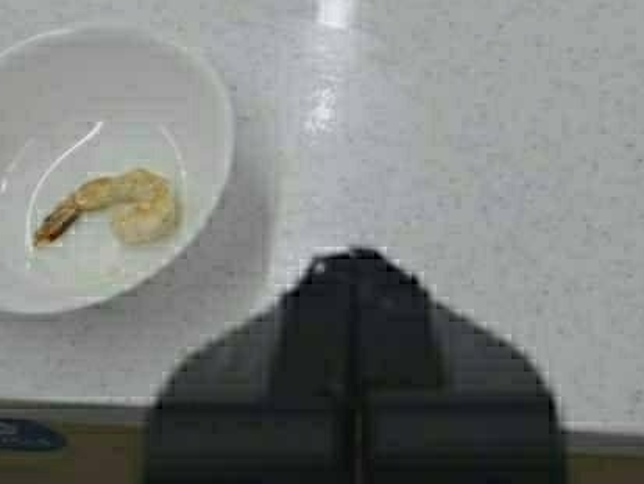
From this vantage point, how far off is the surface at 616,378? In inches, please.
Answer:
~15.3 inches
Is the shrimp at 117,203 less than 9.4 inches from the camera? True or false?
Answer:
false
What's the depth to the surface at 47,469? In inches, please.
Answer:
~26.0 inches
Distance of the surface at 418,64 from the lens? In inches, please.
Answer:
~18.3 inches
